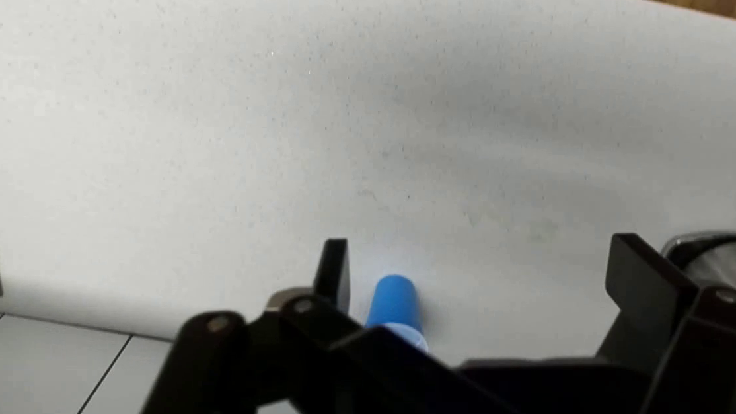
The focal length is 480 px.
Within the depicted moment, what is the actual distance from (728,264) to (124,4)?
796 mm

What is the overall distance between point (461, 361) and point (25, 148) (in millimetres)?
694

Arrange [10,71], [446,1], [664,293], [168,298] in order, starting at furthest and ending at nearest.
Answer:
[168,298]
[10,71]
[446,1]
[664,293]

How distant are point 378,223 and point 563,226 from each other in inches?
9.86

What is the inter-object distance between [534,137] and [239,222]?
408mm

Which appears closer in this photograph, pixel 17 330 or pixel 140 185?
pixel 140 185

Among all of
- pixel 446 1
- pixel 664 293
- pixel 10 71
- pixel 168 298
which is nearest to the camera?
pixel 664 293

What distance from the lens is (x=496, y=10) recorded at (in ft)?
1.688

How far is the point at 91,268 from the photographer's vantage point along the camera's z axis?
739 mm

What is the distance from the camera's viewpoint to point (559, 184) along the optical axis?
2.007 feet

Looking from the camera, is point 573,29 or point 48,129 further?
point 48,129

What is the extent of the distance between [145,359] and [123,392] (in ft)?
0.206

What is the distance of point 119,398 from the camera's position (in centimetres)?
70.3

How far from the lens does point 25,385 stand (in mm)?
696

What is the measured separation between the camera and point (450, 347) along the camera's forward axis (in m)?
0.768

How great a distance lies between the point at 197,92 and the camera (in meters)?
0.587

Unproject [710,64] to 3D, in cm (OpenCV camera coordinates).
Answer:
(38.4, -16.0, 52.4)

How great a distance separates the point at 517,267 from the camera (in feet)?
2.233

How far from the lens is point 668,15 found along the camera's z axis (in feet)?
1.649

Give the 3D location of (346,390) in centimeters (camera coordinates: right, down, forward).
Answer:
(-0.4, 3.5, 9.3)

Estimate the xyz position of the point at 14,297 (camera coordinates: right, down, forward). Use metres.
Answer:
(-0.551, 0.141, 0.780)

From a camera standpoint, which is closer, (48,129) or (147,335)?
(48,129)

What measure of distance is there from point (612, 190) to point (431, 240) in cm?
24.4
